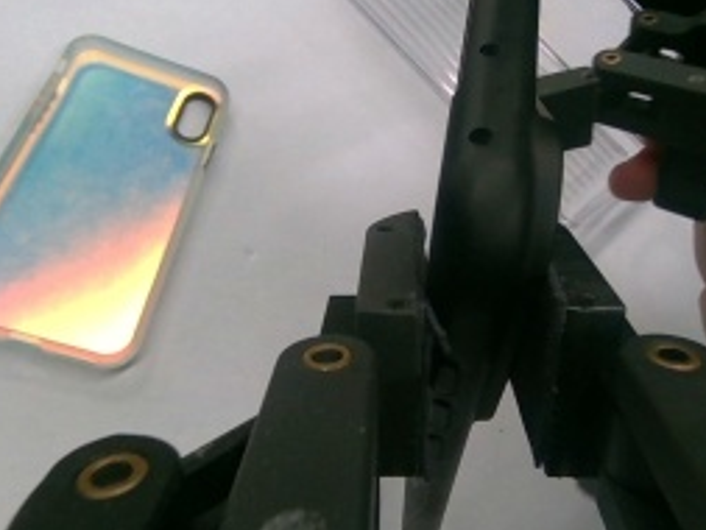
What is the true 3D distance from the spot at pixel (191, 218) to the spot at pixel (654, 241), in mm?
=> 271 millimeters.
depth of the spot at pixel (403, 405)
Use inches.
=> 2.9 inches.
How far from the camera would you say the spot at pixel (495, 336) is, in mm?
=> 83 millimeters.
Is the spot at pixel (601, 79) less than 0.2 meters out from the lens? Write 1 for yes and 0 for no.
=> 1
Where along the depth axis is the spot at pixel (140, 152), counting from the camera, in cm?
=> 27.6 centimeters.
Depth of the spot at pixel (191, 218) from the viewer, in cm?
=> 27.0 centimeters.
